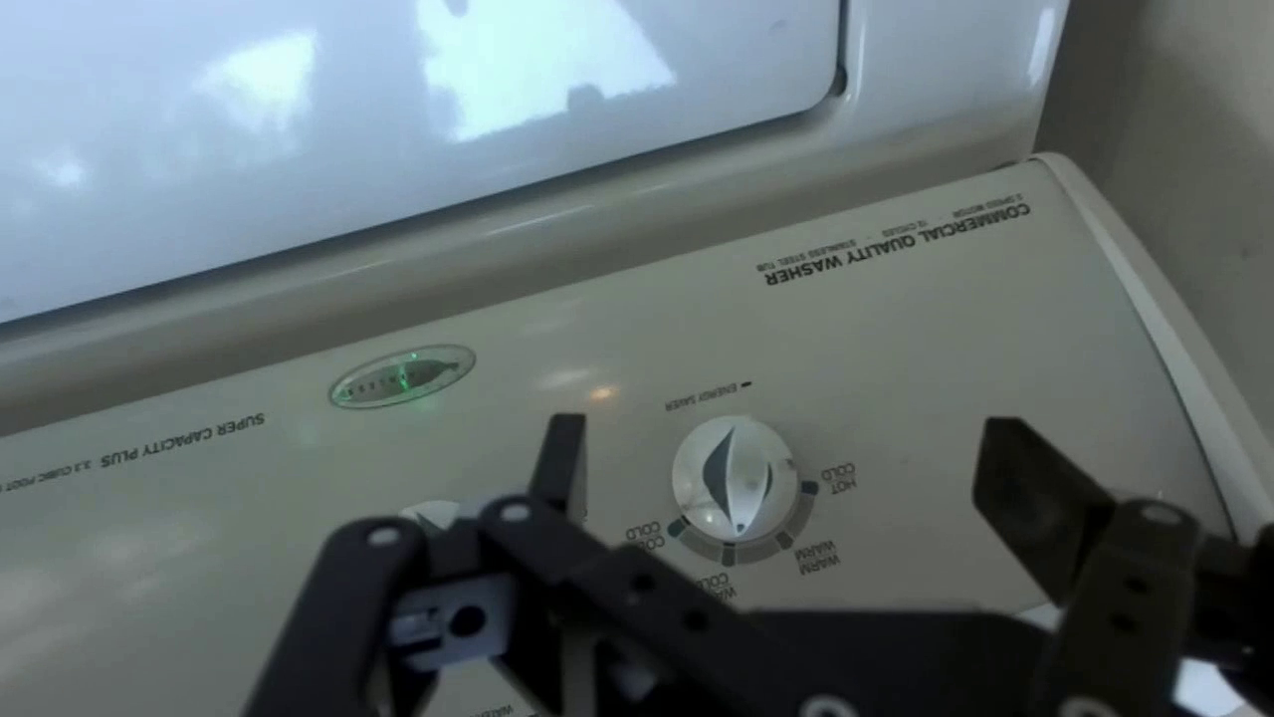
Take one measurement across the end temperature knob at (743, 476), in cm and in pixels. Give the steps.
Physical size ≈ 3.9 cm
Edges: (673, 494), (794, 464)
Size in pixels = sqrt((794 - 673)^2 + (494 - 464)^2) = 125 px
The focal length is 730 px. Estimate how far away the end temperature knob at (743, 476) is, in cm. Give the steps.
Depth = focal length * physical size / size in pixels = 730 * 3.9 / 125 = 22.8 cm
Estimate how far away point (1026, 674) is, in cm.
8.2
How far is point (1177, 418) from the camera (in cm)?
24.1
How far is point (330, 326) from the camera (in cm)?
26.7
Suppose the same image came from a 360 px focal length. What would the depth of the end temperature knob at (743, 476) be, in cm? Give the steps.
Depth = focal length * physical size / size in pixels = 360 * 3.9 / 125 = 11.2 cm
